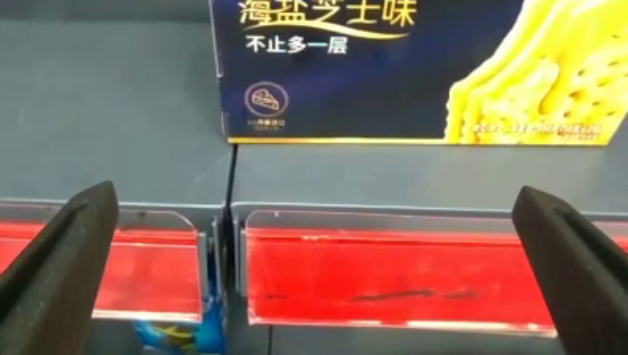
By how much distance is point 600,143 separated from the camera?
9.11 inches

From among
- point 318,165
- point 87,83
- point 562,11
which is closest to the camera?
point 562,11

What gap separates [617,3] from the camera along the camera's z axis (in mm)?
185

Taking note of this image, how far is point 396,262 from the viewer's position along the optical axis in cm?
20.0

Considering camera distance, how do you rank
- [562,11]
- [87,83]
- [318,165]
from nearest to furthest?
[562,11], [318,165], [87,83]

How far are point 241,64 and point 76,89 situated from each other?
10.2 cm

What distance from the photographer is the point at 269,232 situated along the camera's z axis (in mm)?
195

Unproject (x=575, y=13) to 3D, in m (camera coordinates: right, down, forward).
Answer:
(0.090, -0.056, 0.188)

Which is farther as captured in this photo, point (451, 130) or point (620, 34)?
point (451, 130)

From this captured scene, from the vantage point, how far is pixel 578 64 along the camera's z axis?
0.664 feet

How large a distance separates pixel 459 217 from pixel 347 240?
4.4 centimetres

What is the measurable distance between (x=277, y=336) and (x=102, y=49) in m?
0.412

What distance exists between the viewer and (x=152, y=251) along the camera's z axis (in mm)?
198

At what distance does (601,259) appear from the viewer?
0.330 ft

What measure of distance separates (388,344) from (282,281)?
0.428m

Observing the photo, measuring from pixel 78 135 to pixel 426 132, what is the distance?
153 mm

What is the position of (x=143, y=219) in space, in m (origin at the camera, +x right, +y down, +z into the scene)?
(-0.067, 0.016, 0.198)

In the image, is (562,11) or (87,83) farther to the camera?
(87,83)

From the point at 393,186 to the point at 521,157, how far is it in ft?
0.195

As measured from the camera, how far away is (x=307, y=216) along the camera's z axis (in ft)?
0.652

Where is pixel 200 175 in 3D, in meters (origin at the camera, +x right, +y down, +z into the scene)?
(-0.048, -0.001, 0.214)

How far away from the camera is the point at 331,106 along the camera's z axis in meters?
0.213
